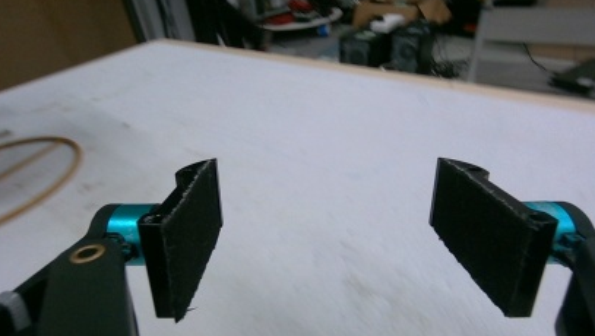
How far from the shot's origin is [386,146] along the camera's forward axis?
29.4cm

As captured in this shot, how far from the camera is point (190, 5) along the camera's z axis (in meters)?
1.274

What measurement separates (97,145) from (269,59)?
29.7 cm

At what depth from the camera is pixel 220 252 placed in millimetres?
215

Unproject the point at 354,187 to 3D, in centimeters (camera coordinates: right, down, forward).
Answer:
(4.5, 1.6, 25.5)

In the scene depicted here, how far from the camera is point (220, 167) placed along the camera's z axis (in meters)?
0.290

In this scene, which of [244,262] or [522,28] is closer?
[244,262]

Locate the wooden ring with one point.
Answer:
(28, 176)

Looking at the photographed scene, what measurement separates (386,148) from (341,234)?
0.110 m

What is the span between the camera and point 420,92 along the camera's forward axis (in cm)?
37.2

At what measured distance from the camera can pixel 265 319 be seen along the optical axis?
175mm

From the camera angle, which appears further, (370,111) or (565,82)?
(565,82)

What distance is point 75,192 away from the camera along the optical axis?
0.280 m

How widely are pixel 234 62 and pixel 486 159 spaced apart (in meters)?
0.409

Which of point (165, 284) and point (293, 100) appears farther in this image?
point (293, 100)

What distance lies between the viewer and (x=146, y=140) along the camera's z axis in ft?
1.121

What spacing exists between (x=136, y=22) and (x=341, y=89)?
182.3 centimetres

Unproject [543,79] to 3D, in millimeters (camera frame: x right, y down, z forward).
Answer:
(1398, -505, 1809)
